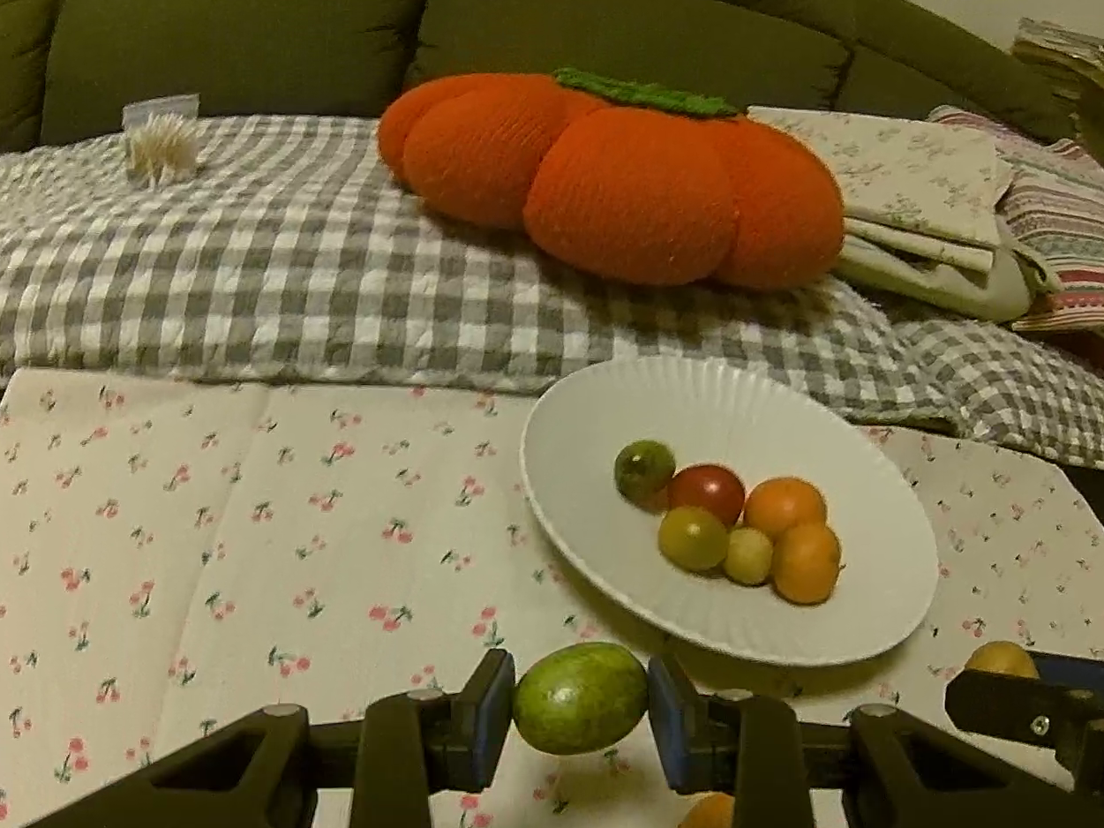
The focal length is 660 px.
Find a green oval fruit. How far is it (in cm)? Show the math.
Location: (581, 697)
Endpoints: (574, 643), (586, 754)
Size in pixels = sqrt((586 - 574)^2 + (754 - 643)^2) = 112 px
Actual size: about 2.6 cm
Distance from the camera = focal length * actual size / size in pixels = 660 * 2.6 / 112 = 15.3 cm
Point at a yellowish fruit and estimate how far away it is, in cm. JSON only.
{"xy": [999, 658], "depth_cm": 16.1}
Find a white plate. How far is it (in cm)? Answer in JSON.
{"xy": [856, 607], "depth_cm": 27.4}
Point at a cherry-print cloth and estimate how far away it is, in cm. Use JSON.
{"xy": [236, 554], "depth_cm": 26.2}
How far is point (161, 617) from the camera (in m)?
0.23
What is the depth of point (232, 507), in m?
0.28
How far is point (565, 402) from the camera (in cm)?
32.7
